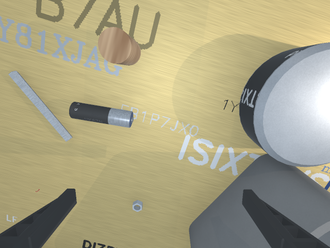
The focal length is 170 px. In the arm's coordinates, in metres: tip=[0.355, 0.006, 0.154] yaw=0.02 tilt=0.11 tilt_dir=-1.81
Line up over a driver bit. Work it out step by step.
Driver bit: pixel (40, 105)
Where the gripper would land: (163, 152)
Offset right in the picture ≈ -0.105 m
Offset up in the picture ≈ 0.046 m
Picture right, in the arm's axes = (cos(yaw), sin(yaw)) = (cos(0.02), sin(0.02)) = (1.000, 0.020)
Picture up, in the arm's axes = (-sin(yaw), cos(yaw)) = (-0.020, 1.000)
Move = offset right × picture right + offset up × picture up = -0.105 × (1.000, 0.020) + 0.046 × (-0.020, 1.000) = (-0.106, 0.044) m
New position = tip + move = (0.355, 0.006) + (-0.106, 0.044) = (0.249, 0.050) m
Distance to move = √((-0.106)² + 0.044²) = 0.115 m
Lined up before moving (within 0.02 m)? 0.115 ≥ 0.02, so no
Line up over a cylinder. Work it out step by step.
Cylinder: pixel (118, 47)
Where the gripper would land: (163, 152)
Offset right in the picture ≈ -0.025 m
Offset up in the picture ≈ 0.088 m
Picture right, in the arm's axes = (cos(yaw), sin(yaw)) = (cos(0.02), sin(0.02)) = (1.000, 0.020)
Picture up, in the arm's axes = (-sin(yaw), cos(yaw)) = (-0.020, 1.000)
Move = offset right × picture right + offset up × picture up = -0.025 × (1.000, 0.020) + 0.088 × (-0.020, 1.000) = (-0.027, 0.087) m
New position = tip + move = (0.355, 0.006) + (-0.027, 0.087) = (0.328, 0.093) m
Distance to move = √((-0.027)² + 0.087²) = 0.091 m
Lined up before moving (within 0.02 m)? 0.091 ≥ 0.02, so no
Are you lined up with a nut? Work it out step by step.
Nut: pixel (136, 208)
Where the gripper would land: (163, 152)
Offset right in the picture ≈ -0.028 m
Offset up in the picture ≈ -0.063 m
Picture right, in the arm's axes = (cos(yaw), sin(yaw)) = (cos(0.02), sin(0.02)) = (1.000, 0.020)
Picture up, in the arm's axes = (-sin(yaw), cos(yaw)) = (-0.020, 1.000)
Move = offset right × picture right + offset up × picture up = -0.028 × (1.000, 0.020) + (-0.063) × (-0.020, 1.000) = (-0.027, -0.064) m
New position = tip + move = (0.355, 0.006) + (-0.027, -0.064) = (0.328, -0.058) m
Distance to move = √((-0.027)² + (-0.064)²) = 0.069 m
Lined up (within 0.02 m)? 0.069 ≥ 0.02, so no
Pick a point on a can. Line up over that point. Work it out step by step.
Can: pixel (291, 106)
Where the gripper would land: (163, 152)
Offset right in the picture ≈ 0.084 m
Offset up in the picture ≈ 0.052 m
Picture right, in the arm's axes = (cos(yaw), sin(yaw)) = (cos(0.02), sin(0.02)) = (1.000, 0.020)
Picture up, in the arm's axes = (-sin(yaw), cos(yaw)) = (-0.020, 1.000)
Move = offset right × picture right + offset up × picture up = 0.084 × (1.000, 0.020) + 0.052 × (-0.020, 1.000) = (0.083, 0.054) m
New position = tip + move = (0.355, 0.006) + (0.083, 0.054) = (0.438, 0.060) m
Distance to move = √(0.083² + 0.054²) = 0.099 m
Lined up before moving (within 0.02 m)? 0.099 ≥ 0.02, so no
